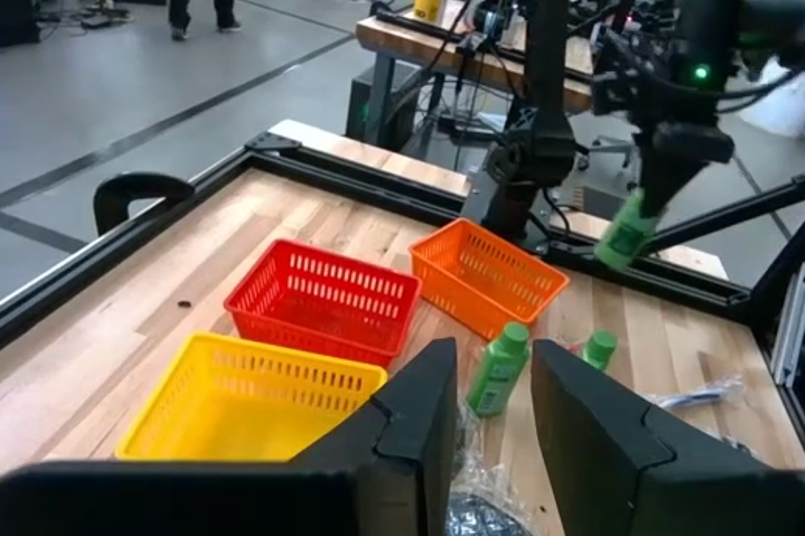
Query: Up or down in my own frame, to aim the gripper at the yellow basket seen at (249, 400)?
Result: down
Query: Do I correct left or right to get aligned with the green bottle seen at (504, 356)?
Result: right
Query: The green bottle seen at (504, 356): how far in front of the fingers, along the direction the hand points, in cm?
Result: 27.3
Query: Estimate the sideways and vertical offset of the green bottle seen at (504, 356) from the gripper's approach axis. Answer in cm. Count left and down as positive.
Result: (-3.5, +14.4)
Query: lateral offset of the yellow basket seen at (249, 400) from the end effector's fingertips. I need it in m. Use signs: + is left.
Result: +0.171
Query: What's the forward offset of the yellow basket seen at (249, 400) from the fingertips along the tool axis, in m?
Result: 0.251
